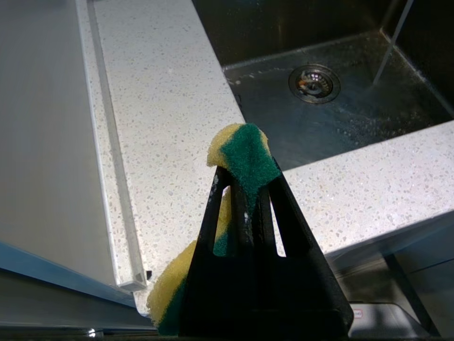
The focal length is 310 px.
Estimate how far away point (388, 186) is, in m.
0.321
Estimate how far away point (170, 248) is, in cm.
29.0
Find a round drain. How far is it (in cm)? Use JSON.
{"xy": [314, 84], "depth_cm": 67.8}
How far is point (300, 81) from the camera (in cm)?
68.1
